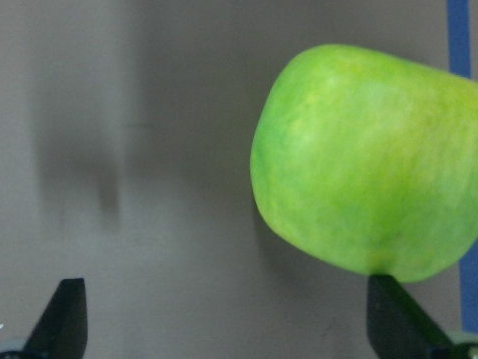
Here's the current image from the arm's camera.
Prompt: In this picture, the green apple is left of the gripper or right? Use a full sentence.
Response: In this image, the green apple sits on the gripper's right.

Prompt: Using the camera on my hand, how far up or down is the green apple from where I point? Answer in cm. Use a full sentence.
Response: In the gripper's frame, the green apple's up/down displacement from the approach line is 4.5 cm up.

